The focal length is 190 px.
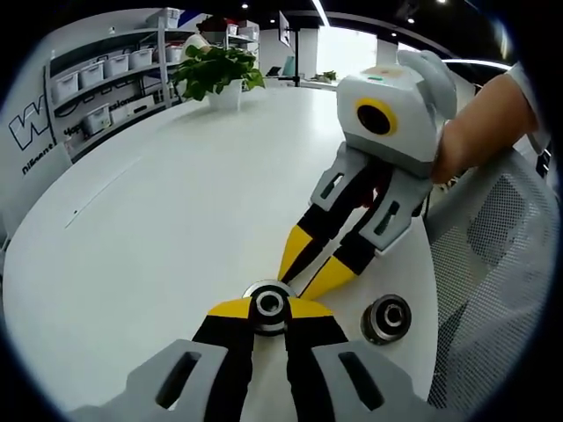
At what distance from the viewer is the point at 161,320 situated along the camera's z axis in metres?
0.12

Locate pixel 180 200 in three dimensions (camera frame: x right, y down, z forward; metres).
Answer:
(-0.136, -0.020, 0.233)

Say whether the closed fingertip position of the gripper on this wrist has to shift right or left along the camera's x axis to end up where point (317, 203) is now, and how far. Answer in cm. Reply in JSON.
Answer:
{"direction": "right", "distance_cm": 2.7}

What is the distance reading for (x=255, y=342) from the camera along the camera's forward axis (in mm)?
116

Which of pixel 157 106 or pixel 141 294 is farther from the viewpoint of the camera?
pixel 157 106

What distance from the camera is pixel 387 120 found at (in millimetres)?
84

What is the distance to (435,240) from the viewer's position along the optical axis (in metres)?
0.20

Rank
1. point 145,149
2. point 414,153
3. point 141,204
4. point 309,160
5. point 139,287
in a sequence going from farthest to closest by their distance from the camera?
point 145,149
point 309,160
point 141,204
point 139,287
point 414,153

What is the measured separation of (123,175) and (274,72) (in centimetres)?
191.5

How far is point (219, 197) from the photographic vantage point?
23.6 cm

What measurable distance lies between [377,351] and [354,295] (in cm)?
5.7

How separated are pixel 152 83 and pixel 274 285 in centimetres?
297.3

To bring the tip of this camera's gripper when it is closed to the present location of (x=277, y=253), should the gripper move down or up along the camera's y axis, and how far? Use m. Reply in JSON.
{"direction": "up", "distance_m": 0.021}

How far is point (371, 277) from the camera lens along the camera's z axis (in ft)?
0.51

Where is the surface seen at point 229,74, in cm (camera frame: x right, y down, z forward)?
(-17.7, -49.7, 50.9)

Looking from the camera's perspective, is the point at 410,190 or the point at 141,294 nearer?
the point at 410,190

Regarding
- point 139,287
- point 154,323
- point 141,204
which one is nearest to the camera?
point 154,323

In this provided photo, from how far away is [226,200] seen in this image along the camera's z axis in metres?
0.23

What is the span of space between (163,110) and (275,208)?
8.315ft

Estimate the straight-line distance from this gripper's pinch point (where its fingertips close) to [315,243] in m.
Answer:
0.05

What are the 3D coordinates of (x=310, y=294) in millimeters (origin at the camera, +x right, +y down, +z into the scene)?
(23, 58, 126)

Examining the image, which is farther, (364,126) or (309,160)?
(309,160)

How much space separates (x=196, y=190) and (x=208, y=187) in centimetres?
1.9

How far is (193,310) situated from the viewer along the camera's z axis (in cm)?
13.0

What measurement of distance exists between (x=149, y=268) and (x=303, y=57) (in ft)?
18.03

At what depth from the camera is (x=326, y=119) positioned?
1.781ft

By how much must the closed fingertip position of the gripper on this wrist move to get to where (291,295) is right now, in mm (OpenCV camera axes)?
(6, 1, 12)
